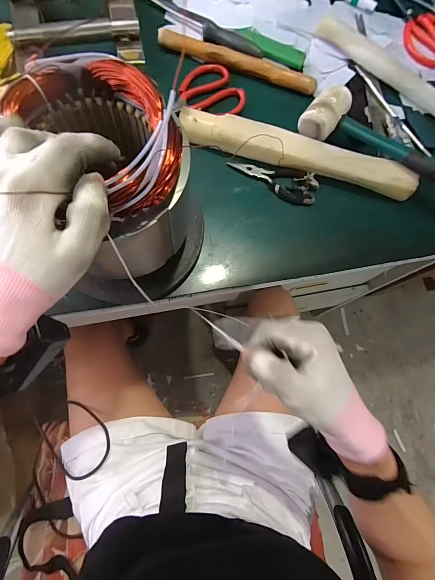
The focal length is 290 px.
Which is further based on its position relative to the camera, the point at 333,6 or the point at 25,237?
the point at 333,6

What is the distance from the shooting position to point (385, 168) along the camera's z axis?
0.42 meters

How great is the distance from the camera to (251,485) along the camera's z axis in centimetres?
40.8

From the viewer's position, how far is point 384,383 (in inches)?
44.45

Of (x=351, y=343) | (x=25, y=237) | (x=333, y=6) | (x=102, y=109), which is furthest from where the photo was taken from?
(x=351, y=343)

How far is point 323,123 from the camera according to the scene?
413 mm

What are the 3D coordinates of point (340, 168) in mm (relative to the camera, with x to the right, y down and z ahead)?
(164, -162, 417)

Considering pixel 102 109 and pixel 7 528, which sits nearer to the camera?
pixel 102 109

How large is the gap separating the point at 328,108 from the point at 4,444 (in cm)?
90.9

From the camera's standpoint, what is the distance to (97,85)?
25.9cm

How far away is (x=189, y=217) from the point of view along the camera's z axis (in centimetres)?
39.1

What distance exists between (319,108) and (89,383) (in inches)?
21.88

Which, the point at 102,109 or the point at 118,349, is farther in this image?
the point at 118,349

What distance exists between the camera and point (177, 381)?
1041 mm

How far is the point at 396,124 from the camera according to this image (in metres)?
0.46

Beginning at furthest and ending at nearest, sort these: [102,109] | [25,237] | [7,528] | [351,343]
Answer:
[351,343], [7,528], [102,109], [25,237]

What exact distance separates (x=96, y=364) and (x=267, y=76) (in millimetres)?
550

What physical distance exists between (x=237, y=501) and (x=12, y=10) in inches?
30.16

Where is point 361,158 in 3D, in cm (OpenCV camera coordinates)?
(19.6, -17.8, 42.6)

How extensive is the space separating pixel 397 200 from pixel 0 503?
95.2 centimetres

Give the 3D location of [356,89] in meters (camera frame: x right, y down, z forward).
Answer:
(0.207, -0.298, 0.471)

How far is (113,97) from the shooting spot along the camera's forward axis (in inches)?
10.48

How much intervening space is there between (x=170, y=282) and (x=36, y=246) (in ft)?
0.68
